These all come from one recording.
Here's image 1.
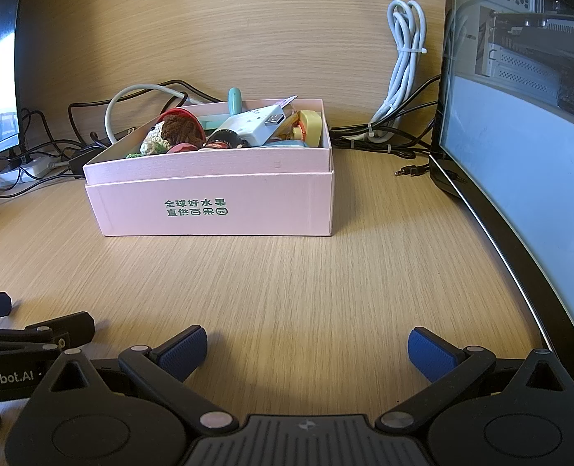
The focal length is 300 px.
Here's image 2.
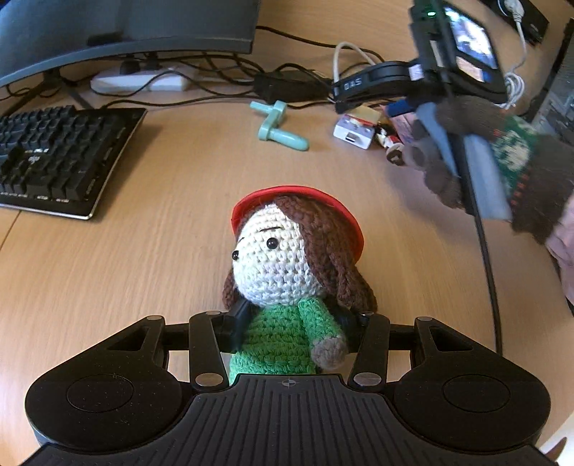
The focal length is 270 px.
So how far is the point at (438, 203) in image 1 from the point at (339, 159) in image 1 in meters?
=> 0.134 metres.
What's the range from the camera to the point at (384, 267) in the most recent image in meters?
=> 0.209 metres.
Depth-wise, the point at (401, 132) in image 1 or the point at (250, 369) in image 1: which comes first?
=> The point at (250, 369) in image 1.
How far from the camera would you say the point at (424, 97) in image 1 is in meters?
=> 0.347 metres.
